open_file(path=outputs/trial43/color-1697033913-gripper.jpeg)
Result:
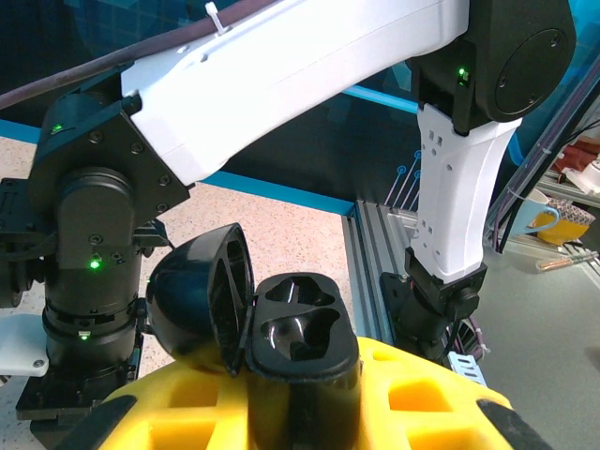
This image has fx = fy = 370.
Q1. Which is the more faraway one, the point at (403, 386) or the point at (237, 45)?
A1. Between the point at (403, 386) and the point at (237, 45), the more distant from the lens is the point at (237, 45).

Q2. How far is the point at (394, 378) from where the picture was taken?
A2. The camera depth at the point at (394, 378) is 2.7 inches.

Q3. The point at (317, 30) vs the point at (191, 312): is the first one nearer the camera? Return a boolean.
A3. False

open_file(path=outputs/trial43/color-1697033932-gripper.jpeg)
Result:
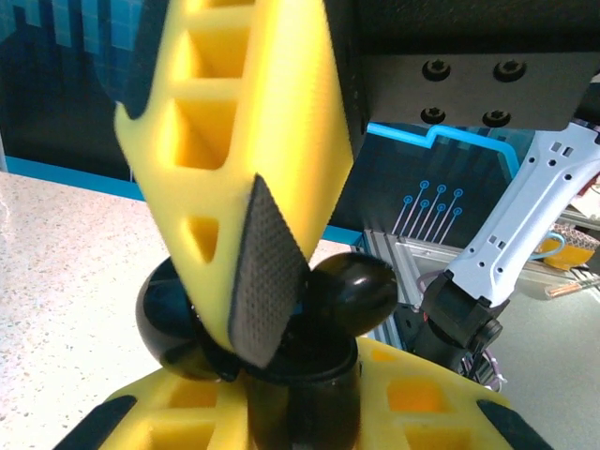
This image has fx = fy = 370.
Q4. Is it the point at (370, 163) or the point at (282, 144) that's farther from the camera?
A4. Given the point at (370, 163) and the point at (282, 144), the farther one from the lens is the point at (370, 163).

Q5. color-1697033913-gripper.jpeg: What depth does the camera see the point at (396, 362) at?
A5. From where the picture was taken, the point at (396, 362) is about 2.9 inches away.

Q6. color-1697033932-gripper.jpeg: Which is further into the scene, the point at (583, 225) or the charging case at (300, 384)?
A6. Given the point at (583, 225) and the charging case at (300, 384), the farther one from the lens is the point at (583, 225).

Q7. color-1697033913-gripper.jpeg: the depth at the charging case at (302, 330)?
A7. In camera coordinates, the charging case at (302, 330) has a depth of 3.0 inches.

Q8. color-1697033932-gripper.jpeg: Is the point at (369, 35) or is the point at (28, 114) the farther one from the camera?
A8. Of the point at (369, 35) and the point at (28, 114), the more remote from the camera is the point at (28, 114).

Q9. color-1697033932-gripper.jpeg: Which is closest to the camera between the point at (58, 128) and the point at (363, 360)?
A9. Comparing the point at (58, 128) with the point at (363, 360), the nearer to the camera is the point at (363, 360).

